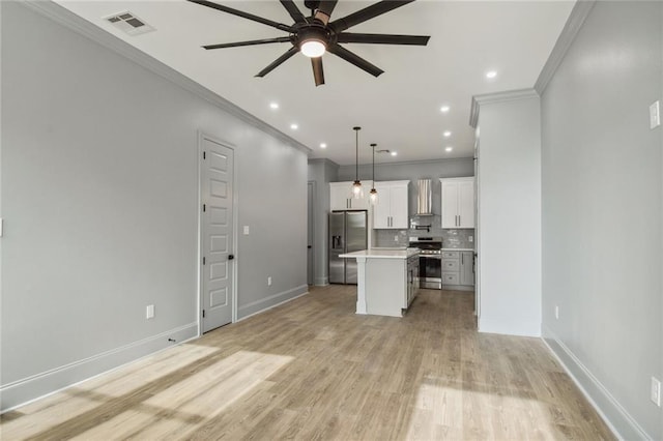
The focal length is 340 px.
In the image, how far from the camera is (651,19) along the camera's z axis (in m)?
1.76

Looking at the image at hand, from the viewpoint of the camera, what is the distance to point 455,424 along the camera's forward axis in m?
2.20

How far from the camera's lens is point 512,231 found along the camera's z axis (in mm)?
4168

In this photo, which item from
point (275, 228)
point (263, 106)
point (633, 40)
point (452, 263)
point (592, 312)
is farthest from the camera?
point (452, 263)

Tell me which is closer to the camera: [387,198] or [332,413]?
[332,413]

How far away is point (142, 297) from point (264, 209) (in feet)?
8.19

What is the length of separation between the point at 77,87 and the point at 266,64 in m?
1.68

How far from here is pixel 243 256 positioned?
498 centimetres

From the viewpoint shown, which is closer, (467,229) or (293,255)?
(293,255)

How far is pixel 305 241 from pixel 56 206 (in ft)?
15.3

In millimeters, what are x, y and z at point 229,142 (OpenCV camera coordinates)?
(-1397, -1070, 4703)

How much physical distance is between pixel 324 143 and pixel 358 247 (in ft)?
8.68

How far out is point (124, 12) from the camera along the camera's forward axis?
2686 mm

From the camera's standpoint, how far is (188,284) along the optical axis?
3971 millimetres

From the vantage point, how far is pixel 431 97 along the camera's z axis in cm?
436

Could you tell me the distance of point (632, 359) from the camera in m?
1.93

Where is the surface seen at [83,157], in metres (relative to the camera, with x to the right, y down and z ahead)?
(-2.07, -0.52, 2.87)

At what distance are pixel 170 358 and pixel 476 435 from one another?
109 inches

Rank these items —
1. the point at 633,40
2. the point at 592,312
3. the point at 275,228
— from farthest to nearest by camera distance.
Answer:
the point at 275,228
the point at 592,312
the point at 633,40

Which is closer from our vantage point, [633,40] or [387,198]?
[633,40]

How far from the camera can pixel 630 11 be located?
1967mm

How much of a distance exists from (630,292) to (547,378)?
136 centimetres

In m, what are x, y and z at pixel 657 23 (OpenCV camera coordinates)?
(1.61, -0.98, 1.70)
